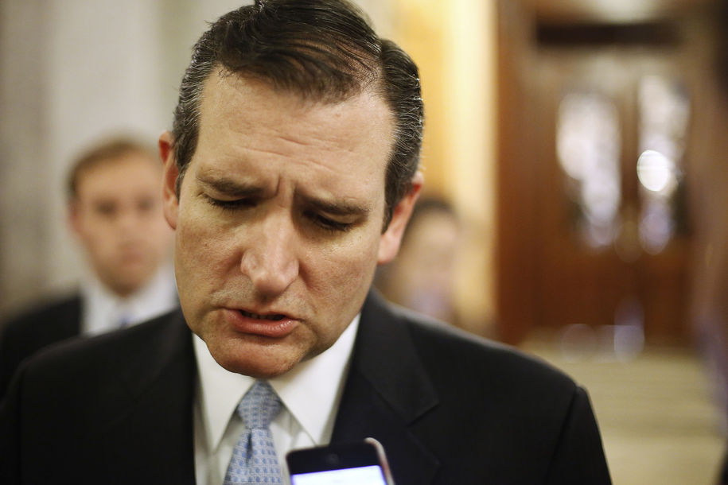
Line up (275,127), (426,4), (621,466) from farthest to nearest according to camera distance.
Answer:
(426,4)
(621,466)
(275,127)

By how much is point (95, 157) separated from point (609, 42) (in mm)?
7321

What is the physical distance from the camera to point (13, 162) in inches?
139

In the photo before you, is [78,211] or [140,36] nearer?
[78,211]

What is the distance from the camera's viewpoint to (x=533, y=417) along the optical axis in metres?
1.16

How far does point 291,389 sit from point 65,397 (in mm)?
411

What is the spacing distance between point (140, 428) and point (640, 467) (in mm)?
3976

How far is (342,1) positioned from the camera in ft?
3.34

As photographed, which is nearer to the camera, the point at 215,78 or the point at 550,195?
the point at 215,78

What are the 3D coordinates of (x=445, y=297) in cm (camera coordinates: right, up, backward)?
(36, -24, -320)

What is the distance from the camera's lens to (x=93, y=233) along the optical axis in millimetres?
2373

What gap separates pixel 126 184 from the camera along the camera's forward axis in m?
2.38

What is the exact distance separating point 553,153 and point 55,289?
608 centimetres

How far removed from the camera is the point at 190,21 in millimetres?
4031

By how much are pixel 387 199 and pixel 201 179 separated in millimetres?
278

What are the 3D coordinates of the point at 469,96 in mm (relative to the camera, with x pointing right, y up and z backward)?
(951, 1313, -6539)

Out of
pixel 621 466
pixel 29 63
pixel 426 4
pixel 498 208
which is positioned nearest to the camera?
pixel 29 63

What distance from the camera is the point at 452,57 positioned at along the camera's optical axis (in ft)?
20.0

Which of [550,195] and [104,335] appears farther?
[550,195]

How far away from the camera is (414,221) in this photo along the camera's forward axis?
10.6 feet

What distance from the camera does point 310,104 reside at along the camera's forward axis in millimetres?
921

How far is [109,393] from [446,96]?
5.20m

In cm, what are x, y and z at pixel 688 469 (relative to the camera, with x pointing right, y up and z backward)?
(195, -137, -437)
